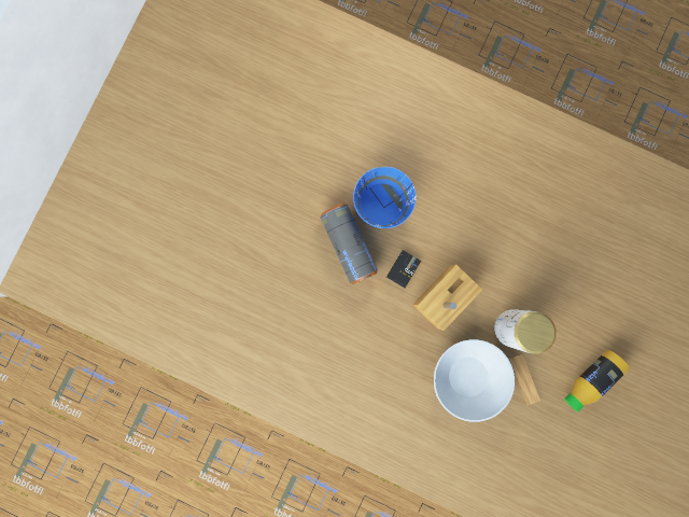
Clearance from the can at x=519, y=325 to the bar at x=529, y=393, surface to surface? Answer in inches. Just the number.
0.6
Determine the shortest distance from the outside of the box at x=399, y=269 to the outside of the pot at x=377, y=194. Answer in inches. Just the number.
2.0
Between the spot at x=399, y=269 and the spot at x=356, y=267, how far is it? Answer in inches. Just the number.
3.5
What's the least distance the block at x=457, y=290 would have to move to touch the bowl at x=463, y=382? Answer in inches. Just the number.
1.3
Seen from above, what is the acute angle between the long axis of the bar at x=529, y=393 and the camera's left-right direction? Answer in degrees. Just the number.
70
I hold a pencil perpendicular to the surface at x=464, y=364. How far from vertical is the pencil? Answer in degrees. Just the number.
1
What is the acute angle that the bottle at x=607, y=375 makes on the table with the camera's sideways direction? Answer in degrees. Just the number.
43
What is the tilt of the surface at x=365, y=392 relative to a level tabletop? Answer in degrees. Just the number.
0
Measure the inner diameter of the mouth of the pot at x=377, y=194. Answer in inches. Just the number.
4.0
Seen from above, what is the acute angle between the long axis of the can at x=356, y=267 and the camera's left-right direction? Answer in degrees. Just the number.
65
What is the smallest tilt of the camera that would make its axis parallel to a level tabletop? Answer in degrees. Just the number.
86
